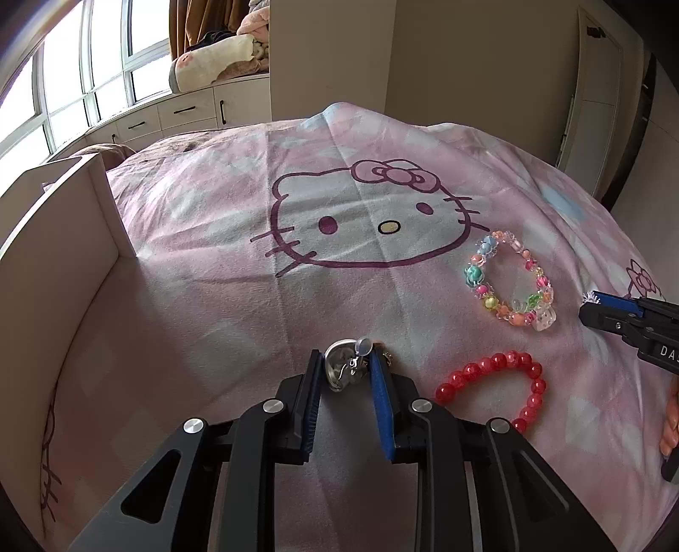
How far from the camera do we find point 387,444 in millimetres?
70

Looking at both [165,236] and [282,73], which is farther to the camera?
[282,73]

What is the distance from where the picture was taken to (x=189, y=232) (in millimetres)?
175

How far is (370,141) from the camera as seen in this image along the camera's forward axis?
0.831 ft

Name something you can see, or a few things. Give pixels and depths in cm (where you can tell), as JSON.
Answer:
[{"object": "silver earring", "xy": [342, 370], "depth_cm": 11.6}, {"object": "white box", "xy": [64, 238]}, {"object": "red bead bracelet", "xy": [495, 389]}, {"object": "pink cartoon-cat bedspread", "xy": [238, 297], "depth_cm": 14.1}]

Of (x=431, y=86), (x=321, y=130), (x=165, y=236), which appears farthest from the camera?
(x=431, y=86)

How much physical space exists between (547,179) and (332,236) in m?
0.376

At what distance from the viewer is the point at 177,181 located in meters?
0.219

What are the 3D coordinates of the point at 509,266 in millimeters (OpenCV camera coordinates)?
(118, -18, 157)

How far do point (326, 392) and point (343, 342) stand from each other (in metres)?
0.026

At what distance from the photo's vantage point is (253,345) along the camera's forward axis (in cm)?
12.5

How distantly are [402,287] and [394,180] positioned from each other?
0.361 feet

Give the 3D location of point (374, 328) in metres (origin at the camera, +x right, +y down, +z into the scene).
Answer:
(0.017, 0.018, 0.133)

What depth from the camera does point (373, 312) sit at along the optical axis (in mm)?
138

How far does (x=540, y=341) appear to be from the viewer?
12.8 cm

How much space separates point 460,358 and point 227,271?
14.5 cm

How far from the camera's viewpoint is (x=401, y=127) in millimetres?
240

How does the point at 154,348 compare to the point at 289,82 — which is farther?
the point at 289,82
